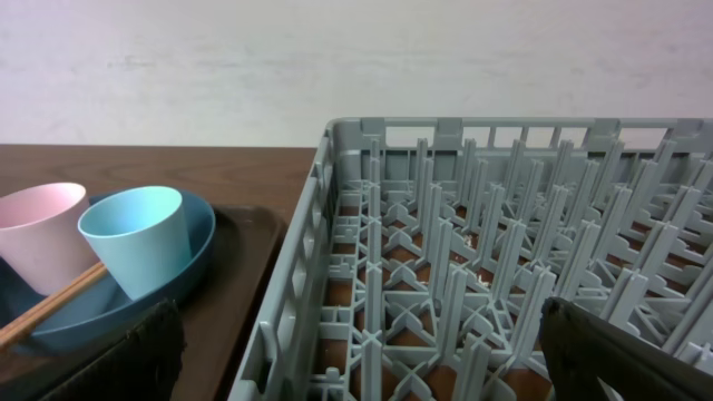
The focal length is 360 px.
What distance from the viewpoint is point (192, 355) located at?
27.8 centimetres

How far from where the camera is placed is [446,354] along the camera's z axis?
269 mm

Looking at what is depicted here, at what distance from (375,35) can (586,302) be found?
16.87 inches

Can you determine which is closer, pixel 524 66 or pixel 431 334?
pixel 431 334

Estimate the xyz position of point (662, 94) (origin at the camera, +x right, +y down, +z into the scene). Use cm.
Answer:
(46.4, -15.8, 53.8)

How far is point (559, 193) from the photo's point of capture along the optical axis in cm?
32.3

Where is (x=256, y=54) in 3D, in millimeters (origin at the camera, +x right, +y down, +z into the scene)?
(-148, -223, 553)

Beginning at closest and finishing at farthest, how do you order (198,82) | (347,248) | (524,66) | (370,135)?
1. (347,248)
2. (370,135)
3. (524,66)
4. (198,82)

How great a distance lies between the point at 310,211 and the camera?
27.9cm

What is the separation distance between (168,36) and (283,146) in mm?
239

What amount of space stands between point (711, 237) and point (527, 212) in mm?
198

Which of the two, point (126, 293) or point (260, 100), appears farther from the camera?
point (260, 100)

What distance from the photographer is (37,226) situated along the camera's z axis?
280 mm

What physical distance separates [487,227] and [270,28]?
1.379 feet

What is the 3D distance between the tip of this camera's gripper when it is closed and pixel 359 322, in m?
0.22

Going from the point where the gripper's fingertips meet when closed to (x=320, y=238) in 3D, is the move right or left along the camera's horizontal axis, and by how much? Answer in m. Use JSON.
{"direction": "left", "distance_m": 0.028}

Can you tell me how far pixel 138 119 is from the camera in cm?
62.4

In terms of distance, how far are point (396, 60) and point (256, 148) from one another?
27.4cm

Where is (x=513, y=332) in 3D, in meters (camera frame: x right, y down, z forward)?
(0.123, 0.103, 0.278)

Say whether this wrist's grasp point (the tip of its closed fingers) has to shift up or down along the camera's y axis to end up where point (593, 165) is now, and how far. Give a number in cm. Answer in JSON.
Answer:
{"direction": "up", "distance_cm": 6.9}

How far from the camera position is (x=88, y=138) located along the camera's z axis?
2.129 ft

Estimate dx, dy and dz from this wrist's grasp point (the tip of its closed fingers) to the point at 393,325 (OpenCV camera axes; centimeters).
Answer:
(3.3, 6.6, 19.3)

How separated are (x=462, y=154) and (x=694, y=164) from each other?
11.63 inches

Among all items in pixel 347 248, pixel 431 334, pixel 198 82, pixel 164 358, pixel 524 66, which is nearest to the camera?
pixel 164 358

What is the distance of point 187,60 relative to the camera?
0.57 m

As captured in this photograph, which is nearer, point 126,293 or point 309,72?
point 126,293

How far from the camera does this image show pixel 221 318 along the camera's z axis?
0.31 meters
